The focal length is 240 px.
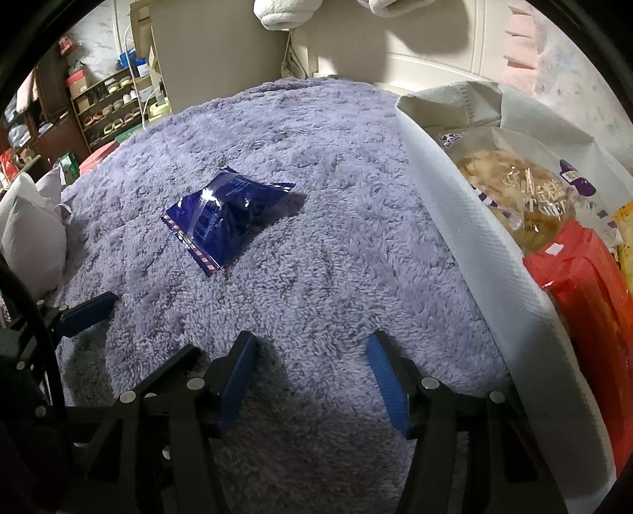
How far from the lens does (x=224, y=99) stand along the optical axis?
0.34 m

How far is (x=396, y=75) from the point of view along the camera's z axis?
1.063ft

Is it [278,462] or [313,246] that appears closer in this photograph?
[278,462]

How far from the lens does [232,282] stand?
0.14 meters

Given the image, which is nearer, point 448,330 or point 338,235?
point 448,330

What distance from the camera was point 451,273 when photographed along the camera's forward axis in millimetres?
129

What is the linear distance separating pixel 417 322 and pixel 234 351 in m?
0.09

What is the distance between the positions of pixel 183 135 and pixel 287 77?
1.256 feet

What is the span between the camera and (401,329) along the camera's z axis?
0.373 ft

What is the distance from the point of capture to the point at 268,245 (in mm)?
152

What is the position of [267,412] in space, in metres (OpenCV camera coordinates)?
(-0.020, 0.061, 0.094)

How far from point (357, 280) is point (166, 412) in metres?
0.11

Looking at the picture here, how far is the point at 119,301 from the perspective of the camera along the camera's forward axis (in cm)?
13.7

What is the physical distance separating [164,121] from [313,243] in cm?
44.9

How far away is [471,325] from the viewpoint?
0.359 ft

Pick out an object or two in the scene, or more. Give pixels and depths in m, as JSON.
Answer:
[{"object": "white bag", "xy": [454, 221], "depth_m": 0.098}]

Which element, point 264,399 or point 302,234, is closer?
point 264,399

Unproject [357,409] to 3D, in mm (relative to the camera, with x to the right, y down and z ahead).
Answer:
(19, 58, 93)
